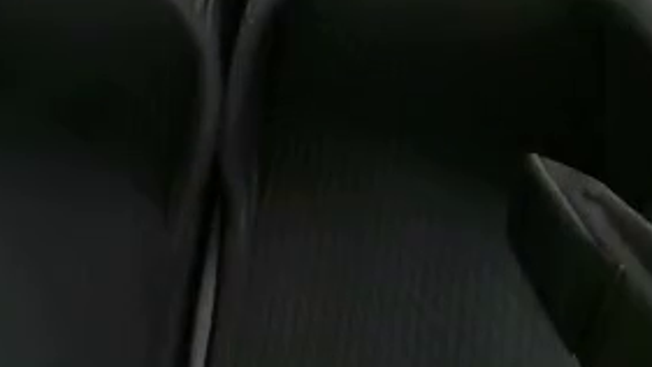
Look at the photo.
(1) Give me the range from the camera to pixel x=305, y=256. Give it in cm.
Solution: 19.5 centimeters
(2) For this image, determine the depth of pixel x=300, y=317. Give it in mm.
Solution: 188 millimeters
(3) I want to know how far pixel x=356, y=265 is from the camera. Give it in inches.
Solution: 7.6 inches
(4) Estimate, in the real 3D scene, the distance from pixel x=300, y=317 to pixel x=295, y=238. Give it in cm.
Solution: 2.1 centimeters
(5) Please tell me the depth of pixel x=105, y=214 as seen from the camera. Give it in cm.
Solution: 19.2 centimeters
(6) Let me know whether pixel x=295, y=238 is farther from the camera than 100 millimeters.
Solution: yes
